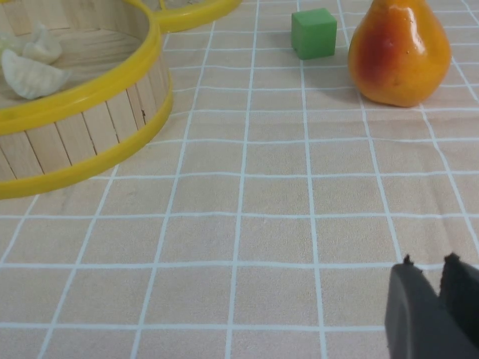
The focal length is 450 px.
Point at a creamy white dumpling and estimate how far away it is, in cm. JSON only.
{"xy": [35, 80], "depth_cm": 35.7}
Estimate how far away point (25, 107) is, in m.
0.285
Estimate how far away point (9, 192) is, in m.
0.321
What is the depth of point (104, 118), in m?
0.319
